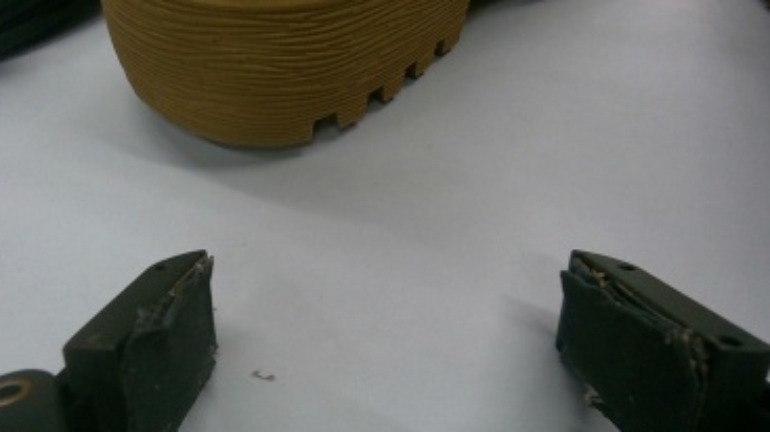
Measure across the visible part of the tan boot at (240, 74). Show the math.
True size ≈ 8.9 cm
Endpoints: (126, 74), (422, 74)
Size in the image = 422 − 126 = 296 px
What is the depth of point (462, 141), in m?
0.14
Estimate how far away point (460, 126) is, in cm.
14.1
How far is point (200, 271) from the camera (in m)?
0.08
